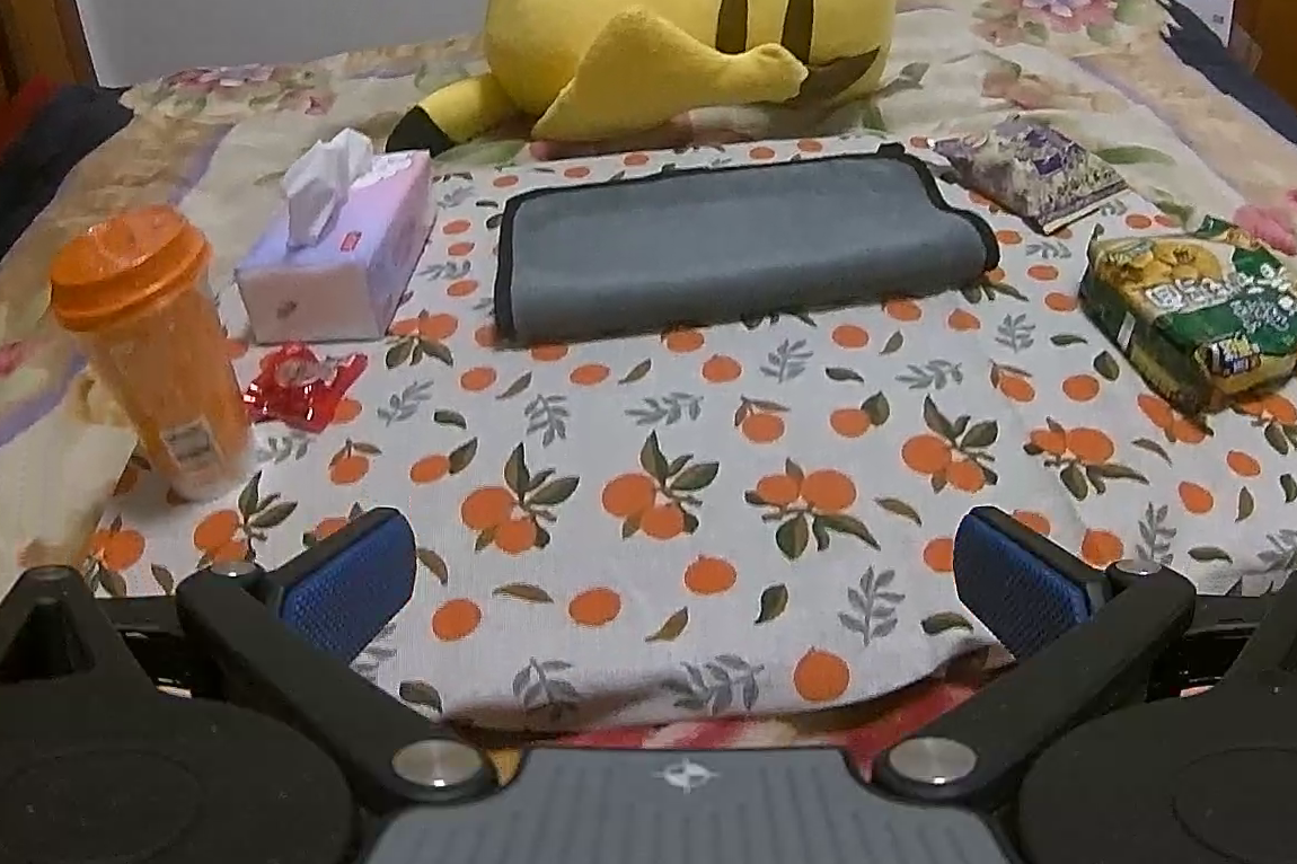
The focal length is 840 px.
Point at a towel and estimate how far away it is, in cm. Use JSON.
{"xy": [740, 246], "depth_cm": 51.1}
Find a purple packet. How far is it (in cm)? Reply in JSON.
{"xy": [1033, 173], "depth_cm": 56.5}
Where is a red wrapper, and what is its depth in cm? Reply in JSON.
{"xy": [302, 381], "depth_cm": 42.3}
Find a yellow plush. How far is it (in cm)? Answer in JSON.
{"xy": [684, 37], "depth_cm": 64.0}
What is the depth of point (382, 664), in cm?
29.1
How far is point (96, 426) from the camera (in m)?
0.426
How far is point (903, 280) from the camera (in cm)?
48.4
